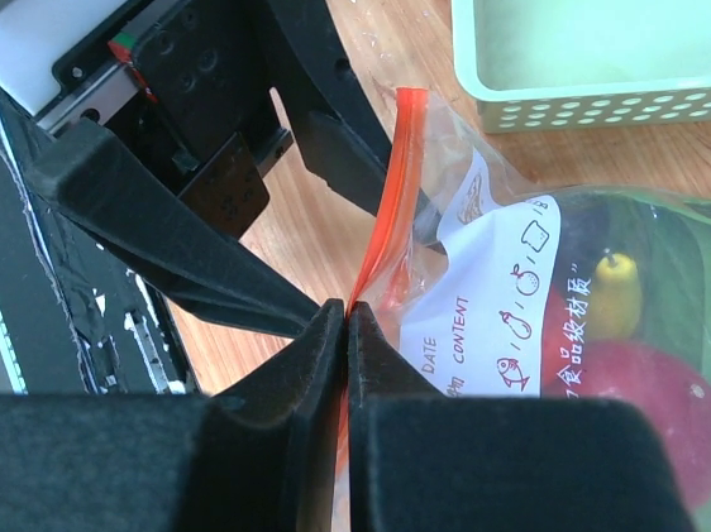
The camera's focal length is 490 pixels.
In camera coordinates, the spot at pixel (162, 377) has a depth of 0.354 m.
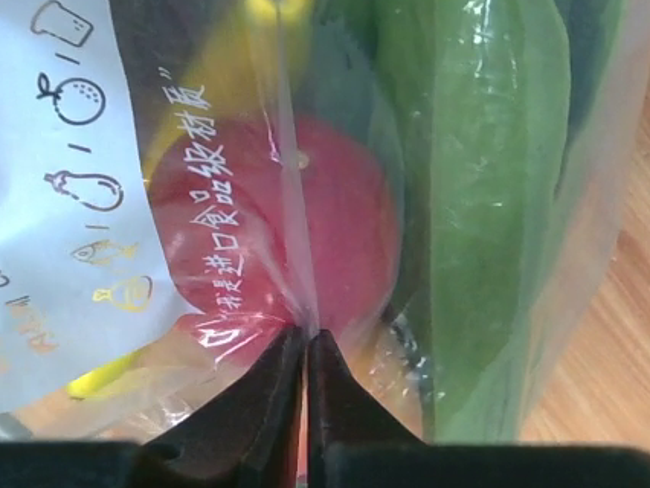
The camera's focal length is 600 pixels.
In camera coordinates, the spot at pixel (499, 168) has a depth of 0.160 m.
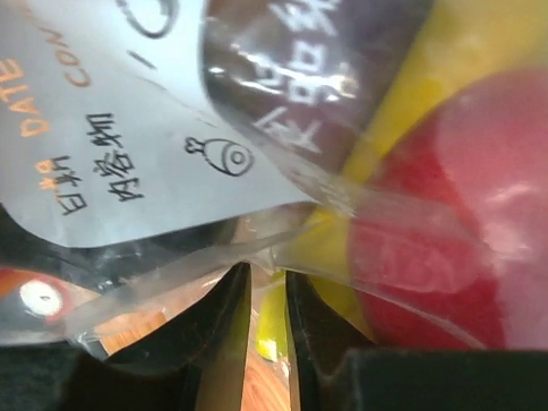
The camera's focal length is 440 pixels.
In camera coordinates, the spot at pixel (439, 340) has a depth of 0.113 m.
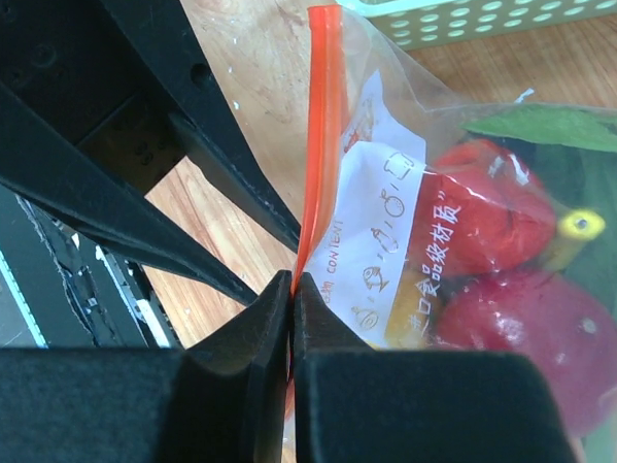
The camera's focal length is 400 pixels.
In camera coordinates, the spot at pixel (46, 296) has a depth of 0.358 m.
